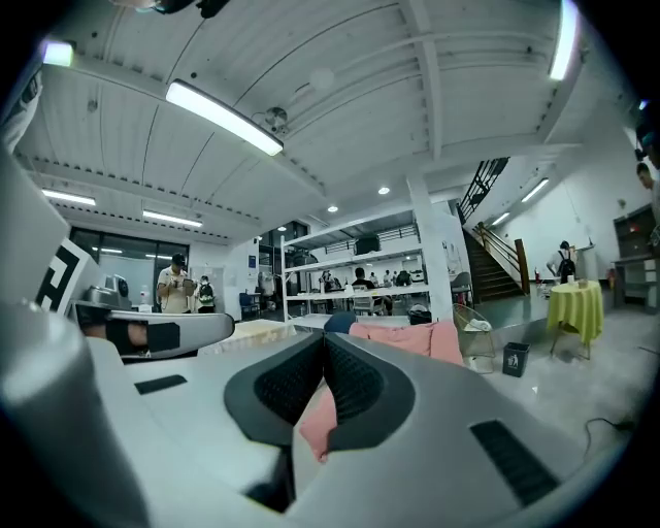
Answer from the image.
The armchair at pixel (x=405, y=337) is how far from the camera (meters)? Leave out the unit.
0.776
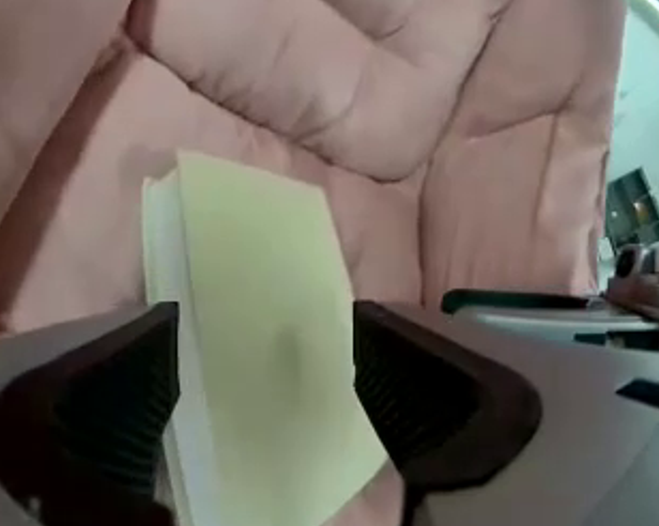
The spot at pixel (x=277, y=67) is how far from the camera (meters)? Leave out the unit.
0.241
